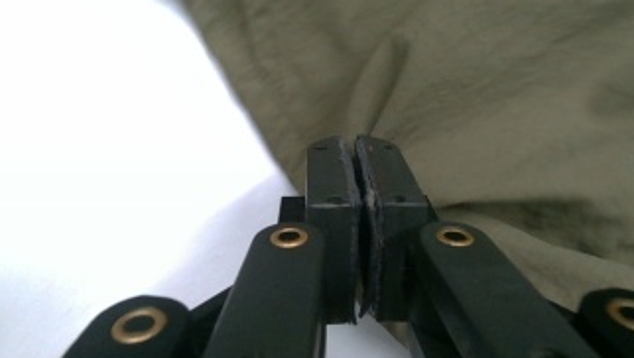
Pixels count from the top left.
From the camera's viewpoint, the farther of pixel (48, 209) and pixel (46, 32) is pixel (46, 32).
The distance from pixel (2, 113) to pixel (388, 36) is 5.2 inches.
The distance from the camera to pixel (2, 113) is 5.7 inches.
In this image, the depth of pixel (388, 36) is roughly 5.7 inches.
From the look of it, pixel (274, 292) is 2.5 inches from the camera.
